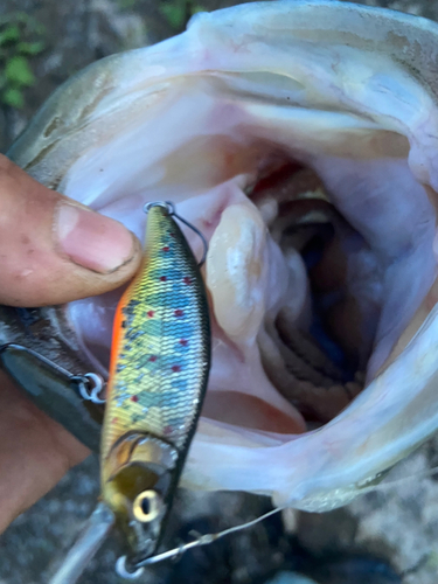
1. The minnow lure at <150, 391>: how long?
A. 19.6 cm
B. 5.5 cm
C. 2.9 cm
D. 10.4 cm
B.
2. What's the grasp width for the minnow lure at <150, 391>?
1.4 cm
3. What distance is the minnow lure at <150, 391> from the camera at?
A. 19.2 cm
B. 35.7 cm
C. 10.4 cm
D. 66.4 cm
C.
